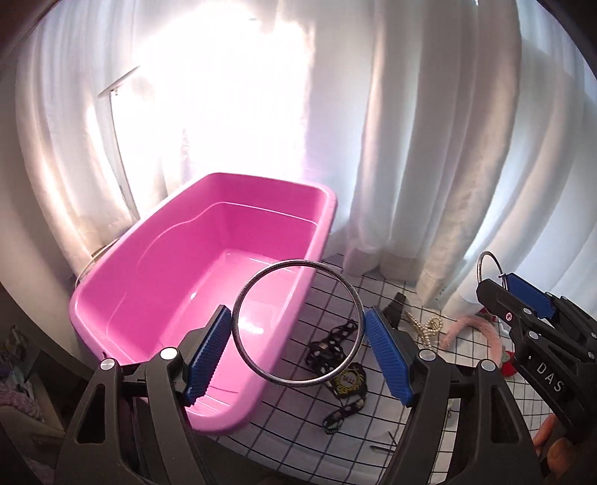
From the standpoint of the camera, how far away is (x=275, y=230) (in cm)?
41.6

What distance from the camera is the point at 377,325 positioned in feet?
0.32

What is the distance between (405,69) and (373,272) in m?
0.39

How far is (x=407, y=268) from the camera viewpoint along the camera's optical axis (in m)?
0.41

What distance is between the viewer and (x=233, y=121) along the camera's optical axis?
1.195 ft

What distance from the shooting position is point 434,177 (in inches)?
11.15

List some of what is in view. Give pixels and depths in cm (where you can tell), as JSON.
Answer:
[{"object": "pink tub", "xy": [208, 283], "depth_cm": 42.7}, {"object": "plain silver bangle", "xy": [297, 323]}, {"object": "white curtains", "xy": [428, 149], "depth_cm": 26.1}, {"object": "checked cloth", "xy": [377, 297], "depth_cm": 42.9}, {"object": "pink fluffy headband", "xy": [470, 328], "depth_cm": 36.9}, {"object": "pale pearl strand", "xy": [425, 328]}]

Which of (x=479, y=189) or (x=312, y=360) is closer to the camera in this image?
(x=479, y=189)

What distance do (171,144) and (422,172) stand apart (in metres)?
0.56

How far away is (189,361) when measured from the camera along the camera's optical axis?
0.07 meters

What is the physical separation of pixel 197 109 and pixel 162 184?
0.34 metres

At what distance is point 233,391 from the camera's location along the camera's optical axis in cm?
28.7

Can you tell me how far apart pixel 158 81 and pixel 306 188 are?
1.399ft

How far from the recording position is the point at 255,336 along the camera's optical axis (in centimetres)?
35.9

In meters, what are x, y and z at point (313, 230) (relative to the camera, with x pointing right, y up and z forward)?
(0.026, 0.032, 0.381)

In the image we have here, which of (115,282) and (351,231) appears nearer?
(115,282)

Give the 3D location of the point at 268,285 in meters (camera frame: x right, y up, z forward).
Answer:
(-0.058, -0.070, 0.434)

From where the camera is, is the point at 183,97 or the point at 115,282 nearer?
the point at 115,282
